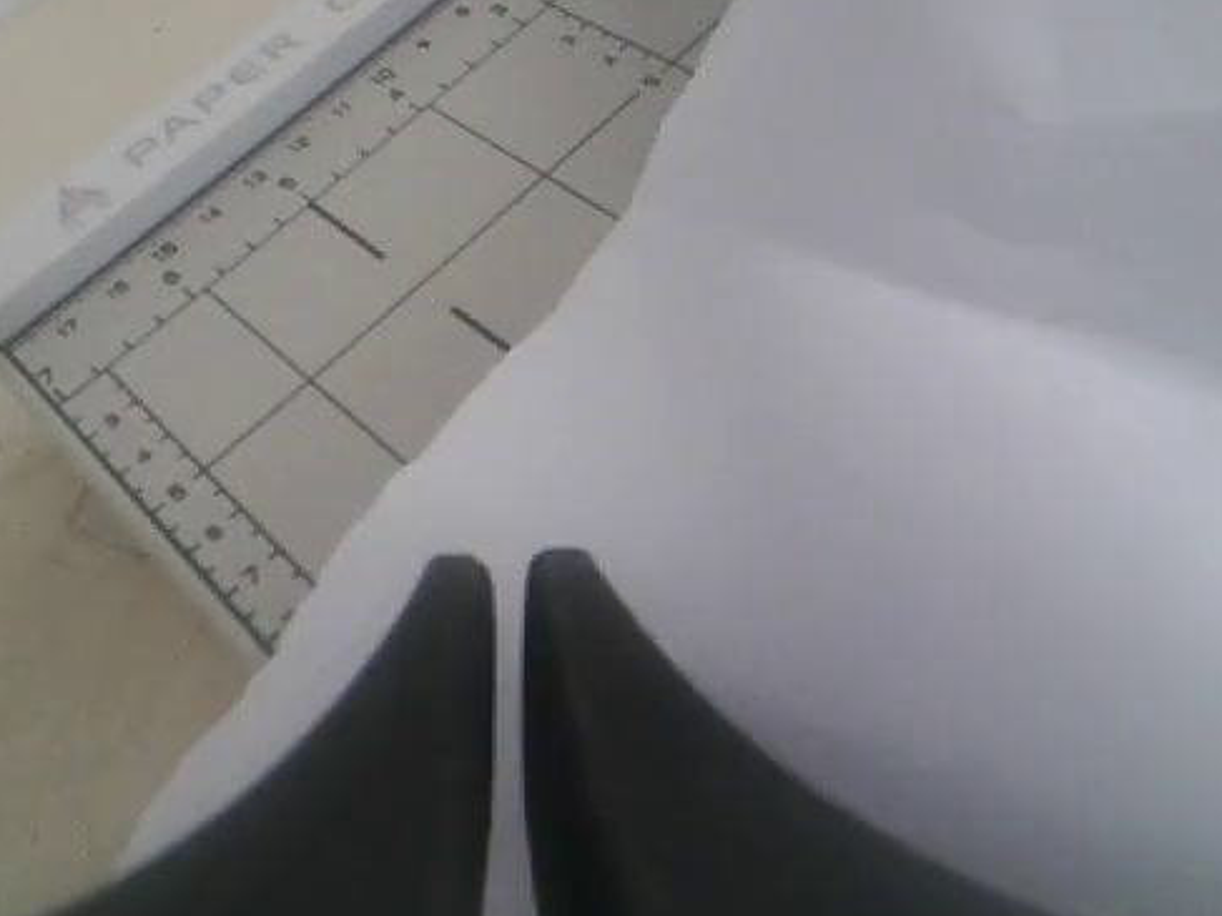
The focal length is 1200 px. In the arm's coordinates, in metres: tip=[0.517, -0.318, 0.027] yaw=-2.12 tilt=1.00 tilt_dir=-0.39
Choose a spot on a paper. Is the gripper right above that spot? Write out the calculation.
Paper: at (917, 405)
Where the gripper would land: (543, 739)
Gap right in the picture ≈ 0.050 m
Gap up in the picture ≈ 0.040 m
Picture right, in the arm's axes = (cos(yaw), sin(yaw)) = (cos(-2.12), sin(-2.12)) = (-0.522, -0.853)
Picture up, in the arm's axes = (-sin(yaw), cos(yaw)) = (0.853, -0.522)
Move = gap right · picture right + gap up · picture up = 0.050 · (-0.522, -0.853) + 0.040 · (0.853, -0.522) = (0.008, -0.064) m
Target = tip + move = (0.517, -0.318) + (0.008, -0.064) = (0.525, -0.382) m
Length of the move = √(0.008² + (-0.064)²) = 0.064 m
Lined up (within 0.02 m)? 0.064 ≥ 0.02, so no
